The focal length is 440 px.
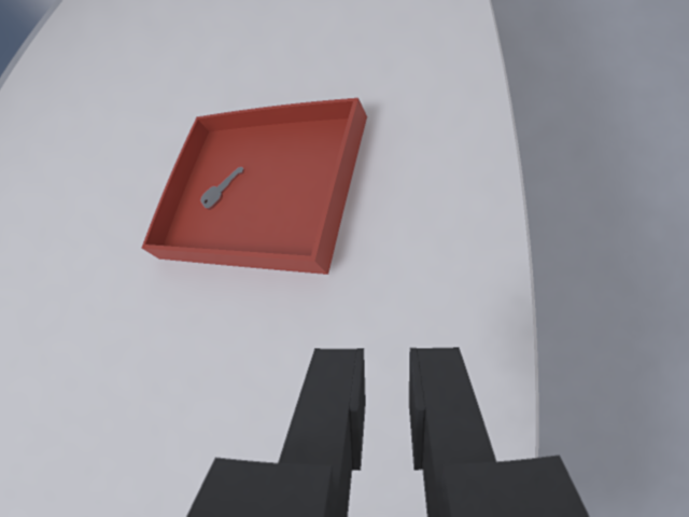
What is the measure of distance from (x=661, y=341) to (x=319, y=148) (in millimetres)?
822

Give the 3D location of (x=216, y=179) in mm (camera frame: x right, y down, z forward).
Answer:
(-111, -68, 367)

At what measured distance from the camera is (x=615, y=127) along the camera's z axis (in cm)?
95.1

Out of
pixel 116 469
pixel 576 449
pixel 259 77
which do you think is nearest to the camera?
pixel 116 469

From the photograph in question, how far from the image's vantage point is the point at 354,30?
395 mm

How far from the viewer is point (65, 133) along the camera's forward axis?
0.549 metres

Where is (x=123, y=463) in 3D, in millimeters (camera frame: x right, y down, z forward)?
(-178, 161, 292)

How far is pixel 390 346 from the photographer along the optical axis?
0.851ft

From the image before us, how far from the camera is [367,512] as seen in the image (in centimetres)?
22.3

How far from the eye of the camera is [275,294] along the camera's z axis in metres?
0.302

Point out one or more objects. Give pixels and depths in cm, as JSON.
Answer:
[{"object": "key", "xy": [218, 192], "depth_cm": 35.5}, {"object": "tray", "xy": [266, 189], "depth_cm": 34.1}]

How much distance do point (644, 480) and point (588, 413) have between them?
0.193m

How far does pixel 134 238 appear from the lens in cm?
38.3

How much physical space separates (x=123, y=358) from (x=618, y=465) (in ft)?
2.815

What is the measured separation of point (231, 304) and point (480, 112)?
23.2 centimetres

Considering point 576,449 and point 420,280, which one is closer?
point 420,280

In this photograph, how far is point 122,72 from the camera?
1.812ft

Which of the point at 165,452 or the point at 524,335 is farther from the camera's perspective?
the point at 165,452
